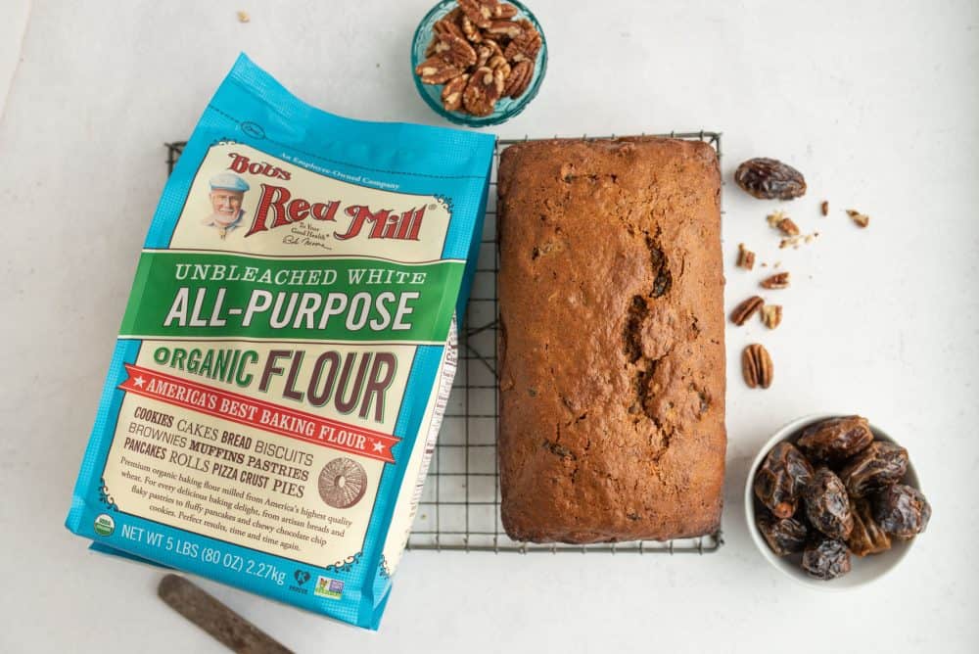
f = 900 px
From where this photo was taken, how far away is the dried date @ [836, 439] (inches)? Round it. 21
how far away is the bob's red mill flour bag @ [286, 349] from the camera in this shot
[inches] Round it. 19
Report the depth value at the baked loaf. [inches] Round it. 19
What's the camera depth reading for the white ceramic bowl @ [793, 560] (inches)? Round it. 21
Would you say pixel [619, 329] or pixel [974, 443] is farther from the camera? pixel [974, 443]
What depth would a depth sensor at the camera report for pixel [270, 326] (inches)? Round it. 19
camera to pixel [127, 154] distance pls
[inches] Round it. 23
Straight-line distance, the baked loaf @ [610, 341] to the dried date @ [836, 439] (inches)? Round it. 6
